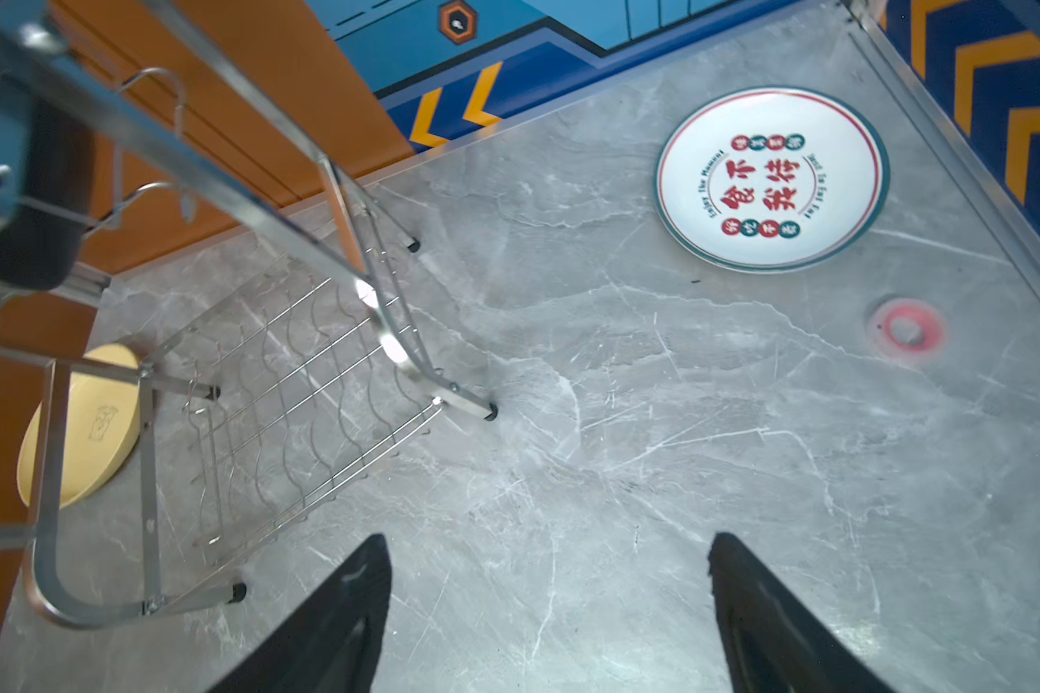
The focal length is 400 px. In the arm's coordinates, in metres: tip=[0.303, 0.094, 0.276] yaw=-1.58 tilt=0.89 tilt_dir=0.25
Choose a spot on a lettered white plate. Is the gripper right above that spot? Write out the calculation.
Lettered white plate: at (774, 162)
Where the gripper would land: (640, 513)
Gap right in the picture ≈ 0.157 m
Gap up in the picture ≈ 0.301 m
Picture right, in the arm's axes = (cos(yaw), sin(yaw)) = (cos(-1.58), sin(-1.58)) = (-0.009, -1.000)
Picture up, in the arm's axes = (-sin(yaw), cos(yaw)) = (1.000, -0.009)
Move = gap right × picture right + gap up × picture up = 0.157 × (-0.009, -1.000) + 0.301 × (1.000, -0.009) = (0.300, -0.160) m
New position = tip + move = (0.303, 0.094) + (0.300, -0.160) = (0.603, -0.066) m
Length of the move = √(0.300² + (-0.160)²) = 0.340 m
Lined up (within 0.02 m)? 0.340 ≥ 0.02, so no
